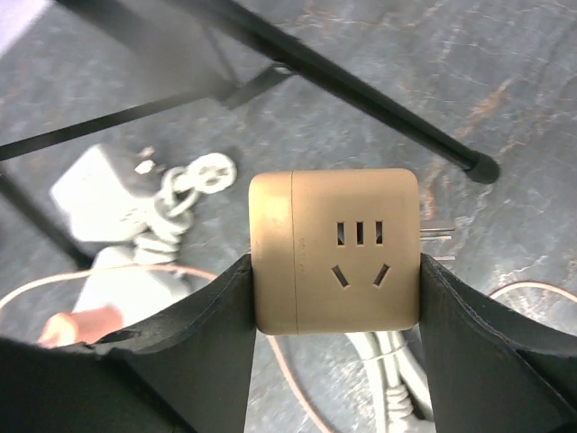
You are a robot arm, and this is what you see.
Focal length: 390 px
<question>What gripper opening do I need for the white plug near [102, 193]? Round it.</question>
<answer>About 7 cm.</answer>
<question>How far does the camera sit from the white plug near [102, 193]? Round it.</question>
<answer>About 29 cm.</answer>
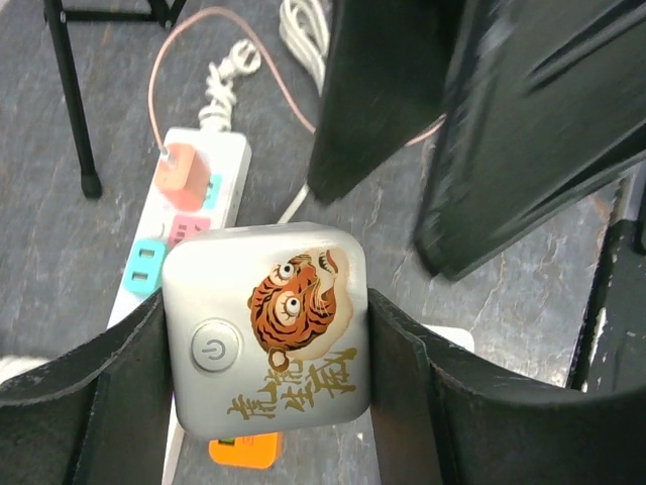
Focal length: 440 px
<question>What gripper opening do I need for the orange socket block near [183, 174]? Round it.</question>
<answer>About 5 cm.</answer>
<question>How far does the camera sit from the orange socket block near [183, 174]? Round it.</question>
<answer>About 34 cm.</answer>
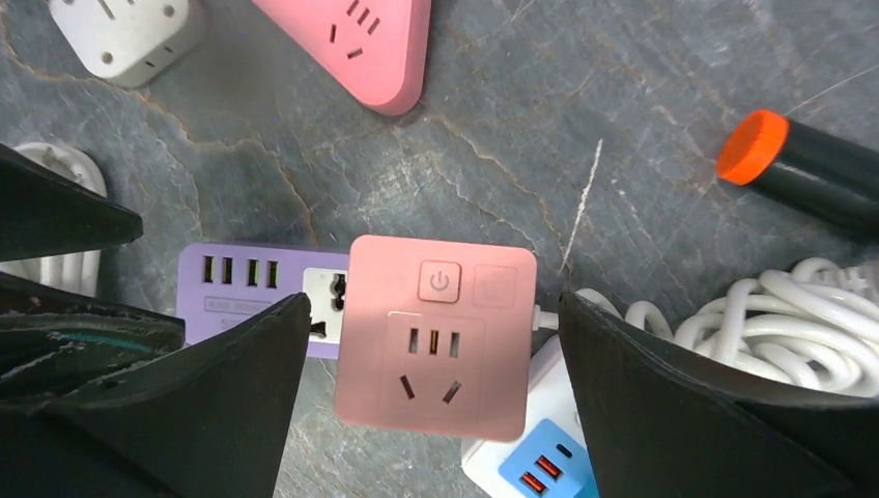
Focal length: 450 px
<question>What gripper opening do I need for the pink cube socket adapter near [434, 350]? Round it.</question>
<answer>About 6 cm.</answer>
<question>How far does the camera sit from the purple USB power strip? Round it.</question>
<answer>About 21 cm.</answer>
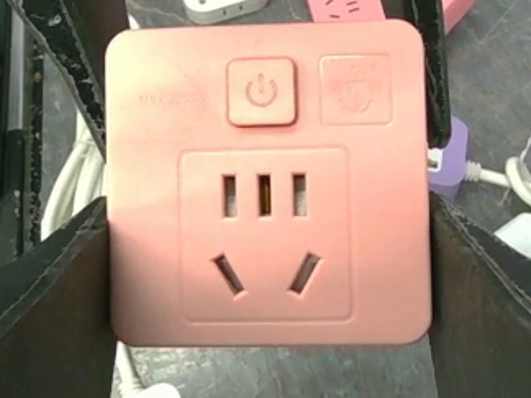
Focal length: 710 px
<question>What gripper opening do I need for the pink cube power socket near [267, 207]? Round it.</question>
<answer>About 6 cm.</answer>
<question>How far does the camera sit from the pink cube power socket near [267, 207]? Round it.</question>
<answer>About 13 cm.</answer>
